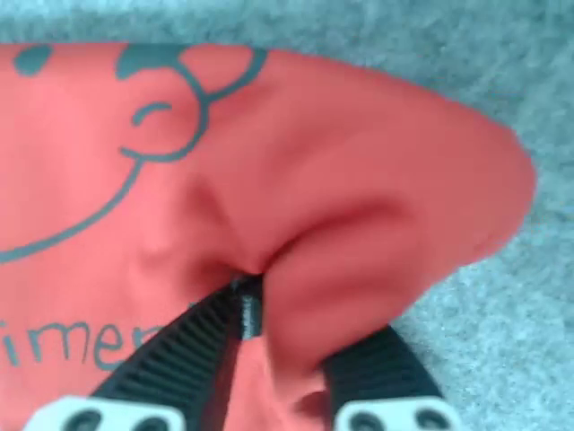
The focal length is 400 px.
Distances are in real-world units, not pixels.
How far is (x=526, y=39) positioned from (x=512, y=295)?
0.07m

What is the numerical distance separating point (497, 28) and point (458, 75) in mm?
12

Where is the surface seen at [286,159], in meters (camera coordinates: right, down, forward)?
(-0.002, -0.015, 0.104)

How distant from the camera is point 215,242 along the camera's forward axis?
118 millimetres

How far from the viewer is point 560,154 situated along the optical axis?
10.1cm

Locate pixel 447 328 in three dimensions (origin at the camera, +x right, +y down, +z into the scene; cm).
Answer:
(4.6, 3.4, 12.3)

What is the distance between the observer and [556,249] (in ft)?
0.36

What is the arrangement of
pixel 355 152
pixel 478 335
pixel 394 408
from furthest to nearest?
pixel 478 335 > pixel 355 152 > pixel 394 408

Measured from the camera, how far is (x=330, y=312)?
0.346 ft

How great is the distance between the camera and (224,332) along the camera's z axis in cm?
10.2

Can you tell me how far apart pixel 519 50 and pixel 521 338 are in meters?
0.08

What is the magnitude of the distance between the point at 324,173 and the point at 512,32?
2.09 inches

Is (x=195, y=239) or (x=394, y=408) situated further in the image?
(x=195, y=239)

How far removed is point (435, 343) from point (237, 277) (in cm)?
6.5

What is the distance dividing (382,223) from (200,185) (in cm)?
5.0

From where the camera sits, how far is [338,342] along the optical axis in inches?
4.07

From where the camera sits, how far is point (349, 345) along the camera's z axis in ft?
0.33

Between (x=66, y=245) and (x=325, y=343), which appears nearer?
(x=325, y=343)

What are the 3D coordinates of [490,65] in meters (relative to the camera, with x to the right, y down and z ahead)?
(0.045, -0.035, 0.095)

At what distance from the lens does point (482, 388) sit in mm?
130

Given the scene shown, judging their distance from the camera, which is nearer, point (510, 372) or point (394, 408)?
point (394, 408)

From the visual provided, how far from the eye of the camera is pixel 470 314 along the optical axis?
0.395ft

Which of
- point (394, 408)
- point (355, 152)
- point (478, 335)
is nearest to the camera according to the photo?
point (394, 408)
